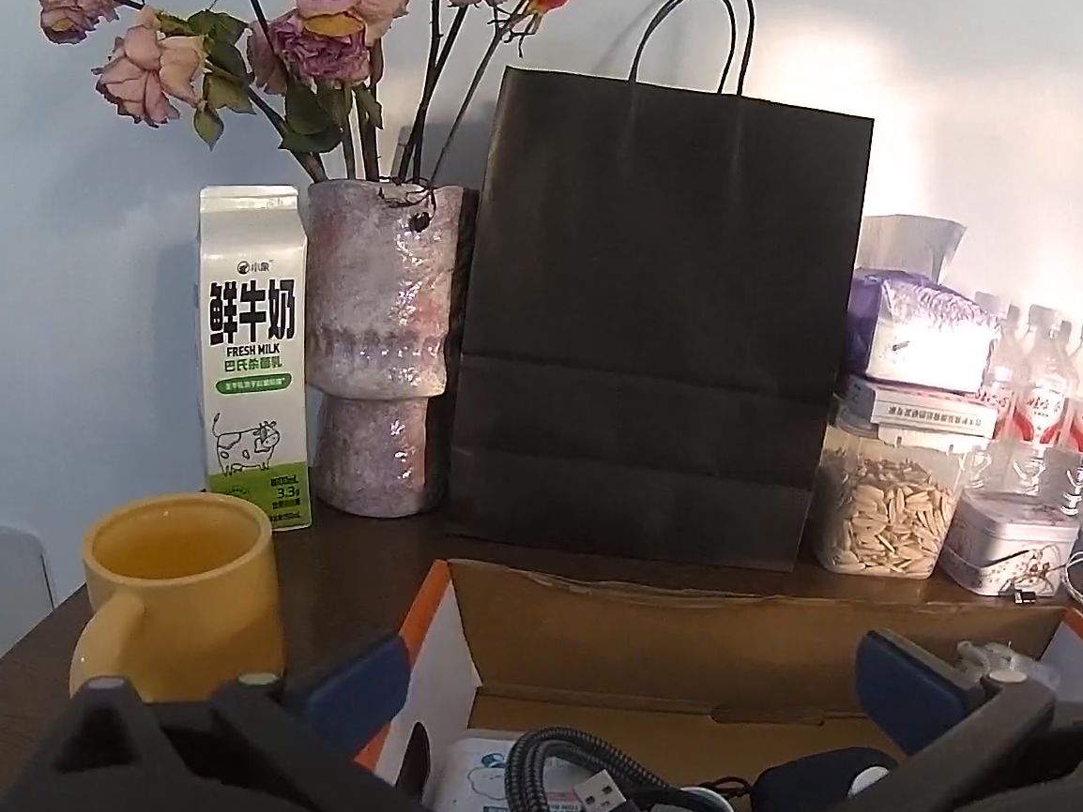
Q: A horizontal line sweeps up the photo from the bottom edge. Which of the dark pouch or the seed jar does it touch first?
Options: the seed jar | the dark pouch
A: the dark pouch
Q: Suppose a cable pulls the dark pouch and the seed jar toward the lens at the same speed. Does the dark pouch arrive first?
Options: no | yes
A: yes
